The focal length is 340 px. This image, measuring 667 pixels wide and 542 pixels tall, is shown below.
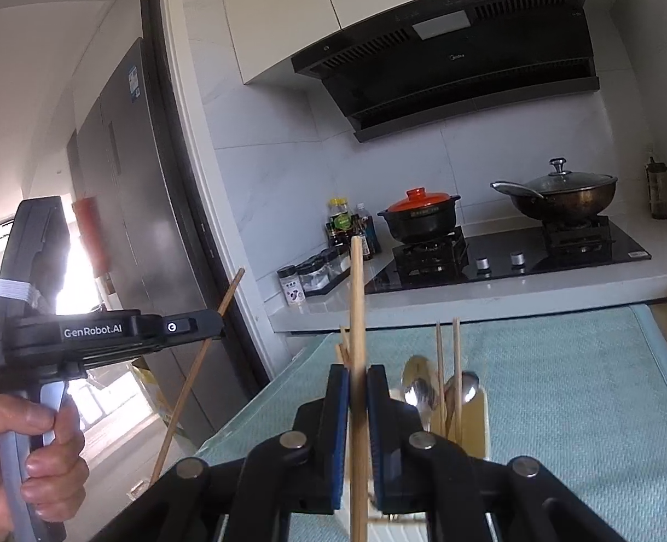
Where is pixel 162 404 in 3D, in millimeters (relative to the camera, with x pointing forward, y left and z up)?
(1733, 1047, -790)

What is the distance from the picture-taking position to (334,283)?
3.411ft

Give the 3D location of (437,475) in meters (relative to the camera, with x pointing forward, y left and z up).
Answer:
(0.064, -0.023, -0.046)

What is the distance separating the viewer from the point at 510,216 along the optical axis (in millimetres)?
1054

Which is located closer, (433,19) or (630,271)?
(630,271)

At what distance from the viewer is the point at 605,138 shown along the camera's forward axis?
77.8cm

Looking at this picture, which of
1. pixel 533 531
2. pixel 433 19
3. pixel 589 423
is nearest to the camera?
pixel 533 531

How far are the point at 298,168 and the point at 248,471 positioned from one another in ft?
3.872

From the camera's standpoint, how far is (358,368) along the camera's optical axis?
0.121 m

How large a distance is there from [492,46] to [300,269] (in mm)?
890

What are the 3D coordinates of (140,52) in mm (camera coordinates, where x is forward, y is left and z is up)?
(806, 655, 732)

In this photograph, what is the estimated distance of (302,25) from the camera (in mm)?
795

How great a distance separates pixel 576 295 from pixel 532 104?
2.416ft

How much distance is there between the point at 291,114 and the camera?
3.815 feet

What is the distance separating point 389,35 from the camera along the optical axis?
2.466 ft

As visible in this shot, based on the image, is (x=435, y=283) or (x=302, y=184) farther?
(x=302, y=184)

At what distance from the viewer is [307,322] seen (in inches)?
34.77

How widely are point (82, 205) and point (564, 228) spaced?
196.8 centimetres

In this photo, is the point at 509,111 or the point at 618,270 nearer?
the point at 618,270

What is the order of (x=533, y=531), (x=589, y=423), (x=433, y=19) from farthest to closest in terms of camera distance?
(x=433, y=19)
(x=589, y=423)
(x=533, y=531)

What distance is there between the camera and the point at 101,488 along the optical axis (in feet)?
5.942

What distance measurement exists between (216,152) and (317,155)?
19.92 inches

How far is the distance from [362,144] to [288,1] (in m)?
0.622
